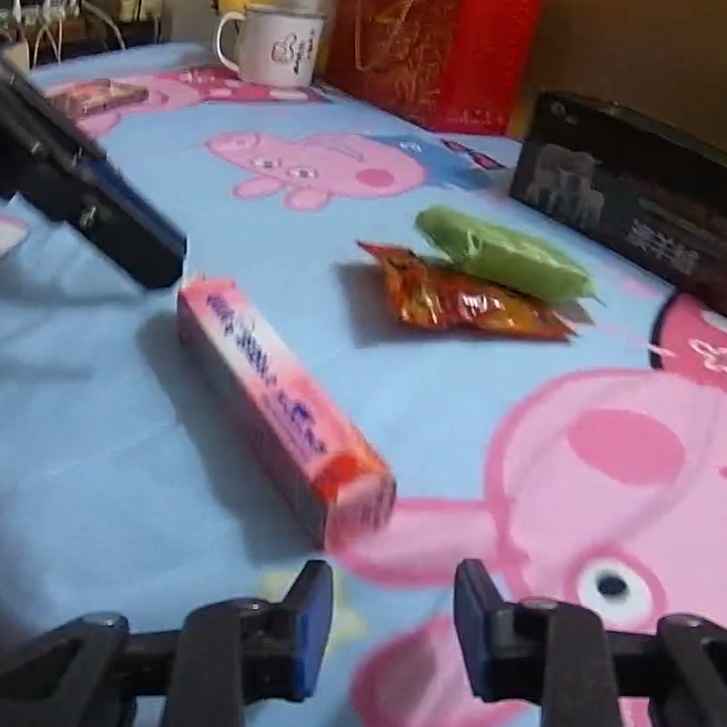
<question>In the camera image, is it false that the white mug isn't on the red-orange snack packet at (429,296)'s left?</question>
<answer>yes</answer>
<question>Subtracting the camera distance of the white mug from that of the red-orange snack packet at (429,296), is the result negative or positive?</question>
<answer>negative</answer>
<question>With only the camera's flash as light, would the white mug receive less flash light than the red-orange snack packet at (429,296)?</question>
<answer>yes</answer>
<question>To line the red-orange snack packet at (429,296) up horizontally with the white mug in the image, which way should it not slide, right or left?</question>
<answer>right</answer>
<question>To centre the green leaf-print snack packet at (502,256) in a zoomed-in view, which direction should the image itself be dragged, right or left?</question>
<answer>left</answer>
